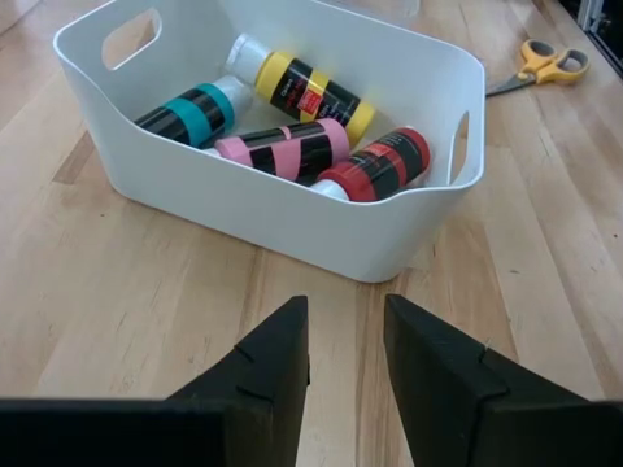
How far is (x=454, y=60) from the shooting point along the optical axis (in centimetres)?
24.6

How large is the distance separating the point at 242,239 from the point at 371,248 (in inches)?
2.88

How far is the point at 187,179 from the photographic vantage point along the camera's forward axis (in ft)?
0.655

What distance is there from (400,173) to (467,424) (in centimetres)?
19.1

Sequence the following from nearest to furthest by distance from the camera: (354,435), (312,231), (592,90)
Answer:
1. (354,435)
2. (312,231)
3. (592,90)

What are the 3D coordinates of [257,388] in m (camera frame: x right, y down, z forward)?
(-0.008, 0.022, 0.060)

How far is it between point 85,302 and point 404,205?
0.149 m

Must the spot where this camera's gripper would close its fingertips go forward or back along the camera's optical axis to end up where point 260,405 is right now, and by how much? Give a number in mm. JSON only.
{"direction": "back", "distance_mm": 54}

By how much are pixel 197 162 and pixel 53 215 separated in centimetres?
9.2

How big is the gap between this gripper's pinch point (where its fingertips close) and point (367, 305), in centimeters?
11.1

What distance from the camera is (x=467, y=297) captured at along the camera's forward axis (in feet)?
0.763

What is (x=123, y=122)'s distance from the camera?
7.27 inches

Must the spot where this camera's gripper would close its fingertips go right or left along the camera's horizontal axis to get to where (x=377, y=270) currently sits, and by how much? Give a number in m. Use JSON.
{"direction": "right", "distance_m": 0.023}

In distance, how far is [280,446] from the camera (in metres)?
0.064

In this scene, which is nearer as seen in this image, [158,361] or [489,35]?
[158,361]

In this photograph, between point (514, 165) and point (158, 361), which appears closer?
point (158, 361)

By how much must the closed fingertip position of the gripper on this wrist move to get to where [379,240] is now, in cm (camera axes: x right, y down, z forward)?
(2.1, -1.7, 8.3)

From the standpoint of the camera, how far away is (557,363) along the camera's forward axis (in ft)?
0.705

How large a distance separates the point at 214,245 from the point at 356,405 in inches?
4.21

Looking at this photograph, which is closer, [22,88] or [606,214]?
[22,88]

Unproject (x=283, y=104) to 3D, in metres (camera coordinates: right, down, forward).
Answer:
(-0.018, -0.082, 0.269)

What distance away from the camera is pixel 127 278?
20.2 cm

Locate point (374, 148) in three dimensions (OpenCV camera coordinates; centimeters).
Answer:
(3.6, -4.8, 24.0)

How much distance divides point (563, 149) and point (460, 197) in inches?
9.42

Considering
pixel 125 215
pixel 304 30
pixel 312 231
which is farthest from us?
pixel 304 30

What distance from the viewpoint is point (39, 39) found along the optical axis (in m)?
0.316

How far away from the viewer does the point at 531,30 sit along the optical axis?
520 millimetres
